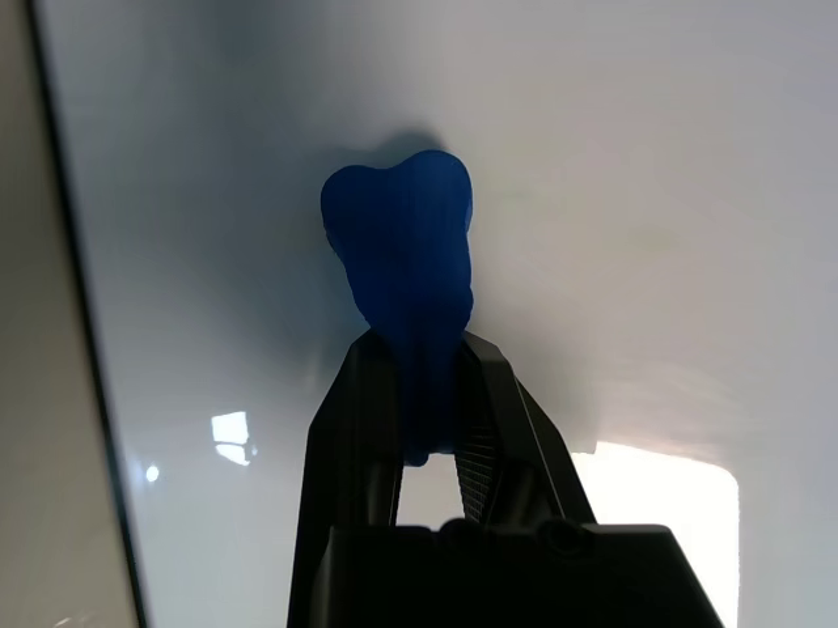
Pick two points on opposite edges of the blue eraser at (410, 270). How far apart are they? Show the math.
Real size ≈ 7.1 cm
Edge pixels: (389, 167), (446, 445)
Size in the image = √((446 - 389)² + (445 - 167)²) = 284 px
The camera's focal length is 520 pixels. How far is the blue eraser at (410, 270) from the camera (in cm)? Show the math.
Depth = focal length · real size / size in the image = 520 · 7.1 / 284 = 13.0 cm
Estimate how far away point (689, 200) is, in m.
0.148
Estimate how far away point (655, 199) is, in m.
0.148
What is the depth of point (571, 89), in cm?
13.9
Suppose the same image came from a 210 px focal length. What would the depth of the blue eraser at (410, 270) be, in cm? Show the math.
Depth = focal length · real size / size in the image = 210 · 7.1 / 284 = 5.2 cm
